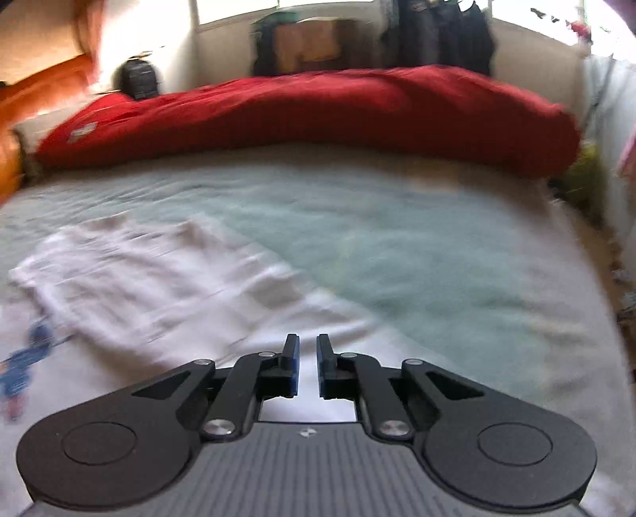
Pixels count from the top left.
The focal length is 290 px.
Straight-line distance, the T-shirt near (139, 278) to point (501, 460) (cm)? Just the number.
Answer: 30.3
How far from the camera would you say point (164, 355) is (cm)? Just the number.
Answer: 18.8
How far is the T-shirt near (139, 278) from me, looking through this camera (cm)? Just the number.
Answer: 26.2
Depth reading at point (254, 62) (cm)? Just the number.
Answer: 145.0
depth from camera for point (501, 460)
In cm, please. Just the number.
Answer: 4.1
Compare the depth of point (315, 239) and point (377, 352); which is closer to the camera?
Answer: point (377, 352)
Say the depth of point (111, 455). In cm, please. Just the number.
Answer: 4.1
